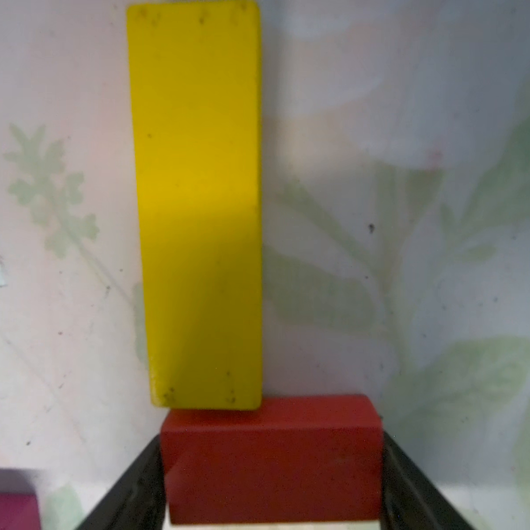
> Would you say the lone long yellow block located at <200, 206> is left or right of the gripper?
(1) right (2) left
2
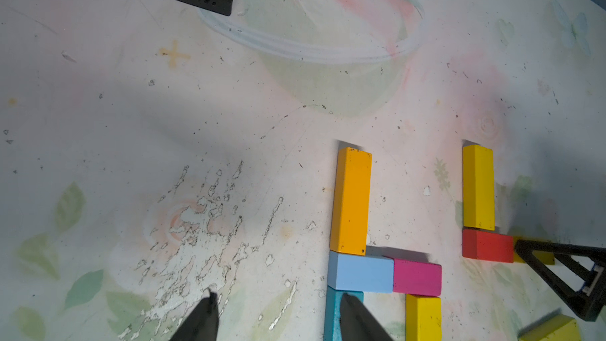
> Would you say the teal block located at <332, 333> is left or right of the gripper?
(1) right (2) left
1
